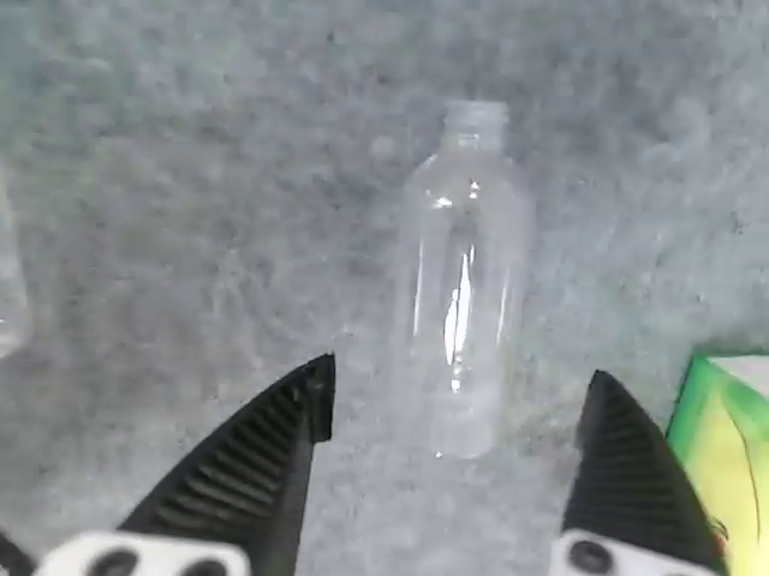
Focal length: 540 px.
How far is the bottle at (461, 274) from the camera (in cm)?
21.3
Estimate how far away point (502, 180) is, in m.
0.19
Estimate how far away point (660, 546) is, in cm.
7.8
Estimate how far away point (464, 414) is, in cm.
22.3
